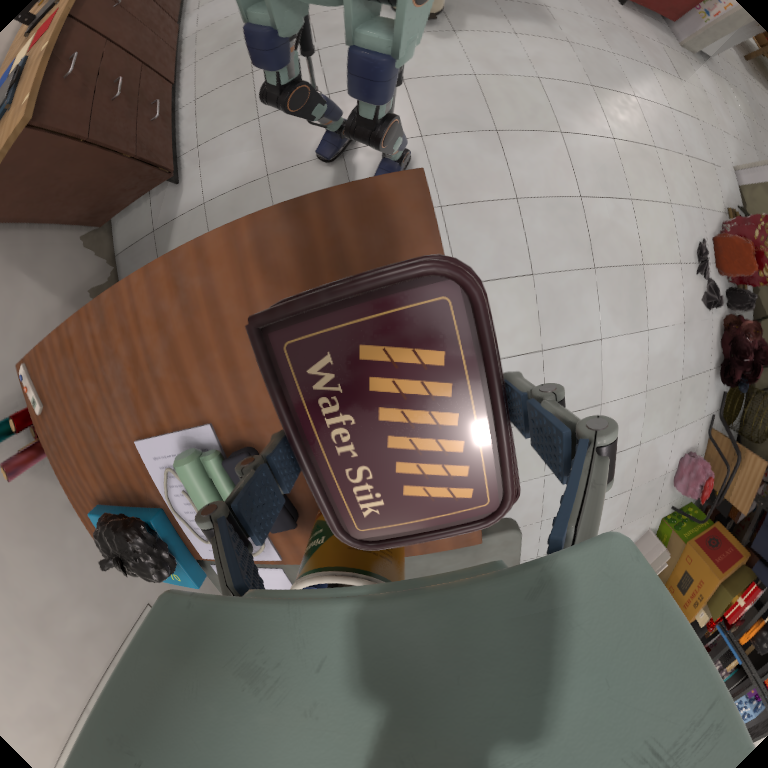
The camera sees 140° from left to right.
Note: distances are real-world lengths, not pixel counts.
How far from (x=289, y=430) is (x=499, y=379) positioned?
11.1 cm

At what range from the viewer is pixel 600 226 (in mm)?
965

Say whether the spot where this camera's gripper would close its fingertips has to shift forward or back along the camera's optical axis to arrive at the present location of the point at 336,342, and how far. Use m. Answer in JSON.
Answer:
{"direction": "back", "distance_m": 0.020}

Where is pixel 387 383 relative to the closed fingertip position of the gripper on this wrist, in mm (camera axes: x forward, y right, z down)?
(-15, -5, -24)

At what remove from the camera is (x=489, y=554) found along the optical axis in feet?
1.711

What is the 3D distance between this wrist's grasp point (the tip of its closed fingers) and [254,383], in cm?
31.1

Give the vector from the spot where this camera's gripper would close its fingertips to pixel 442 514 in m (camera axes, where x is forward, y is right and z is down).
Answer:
(0.008, 0.028, 0.055)

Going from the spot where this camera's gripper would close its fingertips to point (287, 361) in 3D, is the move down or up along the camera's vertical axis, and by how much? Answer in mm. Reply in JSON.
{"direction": "up", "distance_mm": 35}

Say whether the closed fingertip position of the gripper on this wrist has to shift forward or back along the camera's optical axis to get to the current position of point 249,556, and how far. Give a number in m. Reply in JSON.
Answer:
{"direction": "back", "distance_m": 0.065}

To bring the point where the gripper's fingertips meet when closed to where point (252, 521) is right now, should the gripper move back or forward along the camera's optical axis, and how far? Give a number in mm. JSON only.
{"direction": "back", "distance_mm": 53}

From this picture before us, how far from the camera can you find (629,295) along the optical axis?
3.409ft

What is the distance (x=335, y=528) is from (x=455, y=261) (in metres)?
0.167

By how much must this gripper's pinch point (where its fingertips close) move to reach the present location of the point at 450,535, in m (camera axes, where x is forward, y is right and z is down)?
(0.009, 0.035, 0.071)

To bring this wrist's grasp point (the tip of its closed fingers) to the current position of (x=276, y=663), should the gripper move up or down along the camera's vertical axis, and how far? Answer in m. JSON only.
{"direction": "down", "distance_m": 0.016}

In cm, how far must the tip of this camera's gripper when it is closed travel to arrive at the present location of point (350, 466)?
3.4

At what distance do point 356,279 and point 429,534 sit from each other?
0.506 ft

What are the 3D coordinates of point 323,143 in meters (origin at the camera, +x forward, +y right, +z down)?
(0.886, -0.218, -0.868)

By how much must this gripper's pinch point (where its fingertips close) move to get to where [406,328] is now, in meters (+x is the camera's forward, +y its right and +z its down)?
(-0.024, 0.004, -0.050)

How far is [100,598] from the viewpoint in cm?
64.3

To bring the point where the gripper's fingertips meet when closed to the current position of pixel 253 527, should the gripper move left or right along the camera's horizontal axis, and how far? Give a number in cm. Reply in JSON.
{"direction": "left", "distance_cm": 6.2}
